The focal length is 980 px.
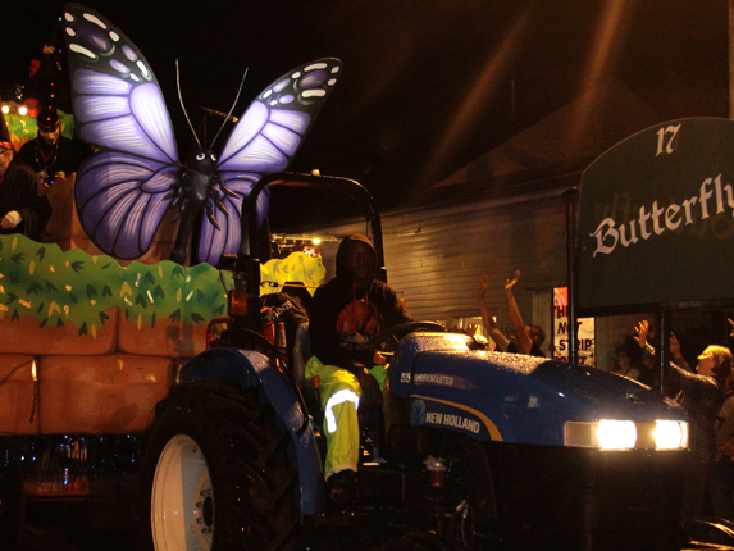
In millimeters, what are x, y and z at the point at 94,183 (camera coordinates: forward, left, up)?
(6443, 1815, 611)

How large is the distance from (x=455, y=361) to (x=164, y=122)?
3677mm

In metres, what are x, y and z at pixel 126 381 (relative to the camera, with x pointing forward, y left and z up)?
(6.24, 1.55, -0.68)

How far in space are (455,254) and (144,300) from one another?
12.5 m

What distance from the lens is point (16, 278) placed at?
6.04 m

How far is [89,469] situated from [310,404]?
2033 millimetres

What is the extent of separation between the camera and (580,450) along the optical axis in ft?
11.9

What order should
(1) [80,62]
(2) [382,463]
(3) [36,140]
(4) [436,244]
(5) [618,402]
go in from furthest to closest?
1. (4) [436,244]
2. (3) [36,140]
3. (1) [80,62]
4. (2) [382,463]
5. (5) [618,402]

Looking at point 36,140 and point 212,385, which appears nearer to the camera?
point 212,385

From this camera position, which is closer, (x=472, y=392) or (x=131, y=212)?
(x=472, y=392)

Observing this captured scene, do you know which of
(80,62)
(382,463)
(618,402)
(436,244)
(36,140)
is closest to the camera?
(618,402)

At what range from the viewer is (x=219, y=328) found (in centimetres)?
659

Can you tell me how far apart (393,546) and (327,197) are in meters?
19.1

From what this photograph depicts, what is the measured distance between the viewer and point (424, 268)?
19151 millimetres

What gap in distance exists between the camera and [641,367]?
966 centimetres

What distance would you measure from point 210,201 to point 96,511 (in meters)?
3.93

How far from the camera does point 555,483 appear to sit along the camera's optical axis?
145 inches

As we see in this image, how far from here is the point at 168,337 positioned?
6474 millimetres

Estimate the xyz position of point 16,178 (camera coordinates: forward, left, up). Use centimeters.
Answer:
(705, 257, 71)

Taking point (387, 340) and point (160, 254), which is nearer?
point (387, 340)

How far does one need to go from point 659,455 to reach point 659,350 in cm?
134

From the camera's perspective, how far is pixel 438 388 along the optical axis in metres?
4.06

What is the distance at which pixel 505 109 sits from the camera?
867 inches
